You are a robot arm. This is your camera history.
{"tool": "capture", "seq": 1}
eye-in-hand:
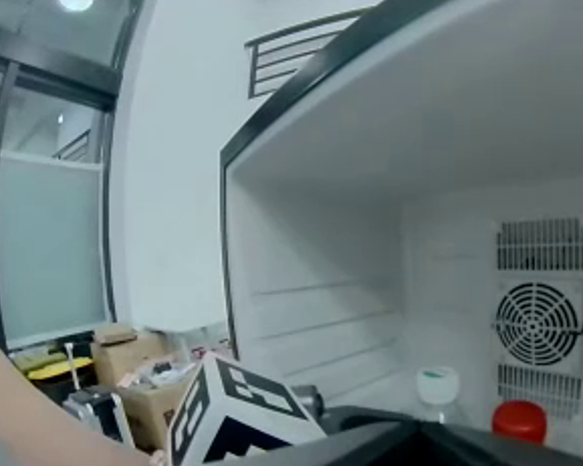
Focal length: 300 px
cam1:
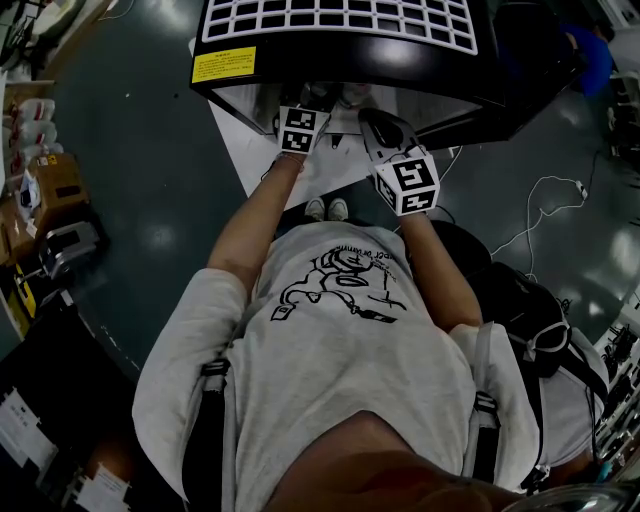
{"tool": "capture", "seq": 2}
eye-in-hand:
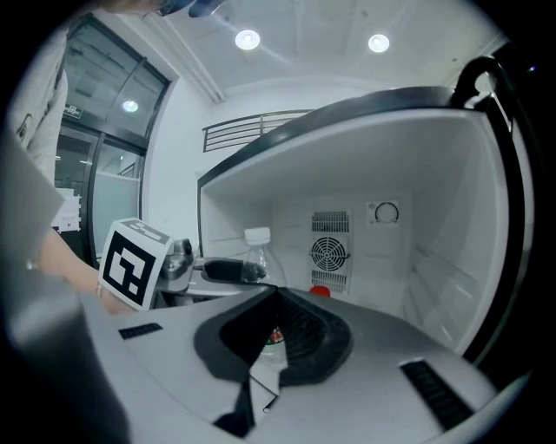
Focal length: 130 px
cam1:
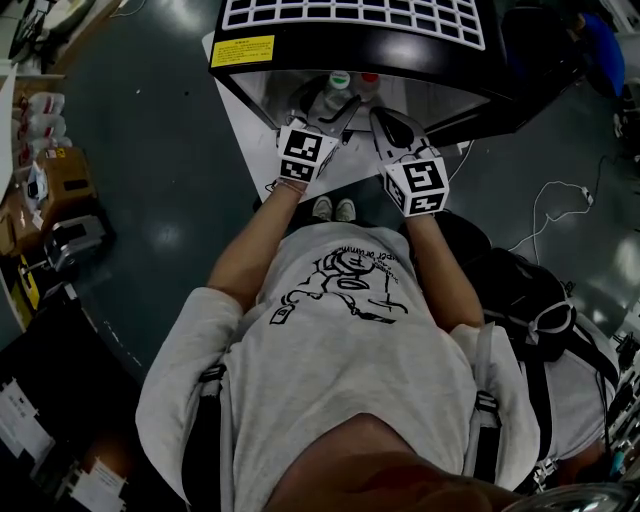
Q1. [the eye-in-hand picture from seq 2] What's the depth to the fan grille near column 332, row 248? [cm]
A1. 28.0

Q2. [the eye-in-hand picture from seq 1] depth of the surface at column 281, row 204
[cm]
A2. 29.9

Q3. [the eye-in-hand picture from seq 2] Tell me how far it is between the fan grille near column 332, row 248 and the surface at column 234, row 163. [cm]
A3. 25.5

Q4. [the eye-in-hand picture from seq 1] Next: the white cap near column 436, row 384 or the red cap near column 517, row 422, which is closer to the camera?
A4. red cap

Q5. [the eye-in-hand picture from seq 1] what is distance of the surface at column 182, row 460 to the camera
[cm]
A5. 13.7

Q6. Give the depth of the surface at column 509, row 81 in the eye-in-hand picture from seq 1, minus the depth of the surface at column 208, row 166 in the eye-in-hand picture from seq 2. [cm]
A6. -259.0

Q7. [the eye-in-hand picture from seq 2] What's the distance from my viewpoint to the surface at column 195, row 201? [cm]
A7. 282.3

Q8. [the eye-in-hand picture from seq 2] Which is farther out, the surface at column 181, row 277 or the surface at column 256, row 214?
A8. surface at column 256, row 214

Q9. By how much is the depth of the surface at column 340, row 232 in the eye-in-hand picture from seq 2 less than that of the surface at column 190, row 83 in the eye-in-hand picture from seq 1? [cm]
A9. 273.8

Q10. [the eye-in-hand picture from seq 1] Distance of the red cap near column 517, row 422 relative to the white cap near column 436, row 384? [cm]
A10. 6.9

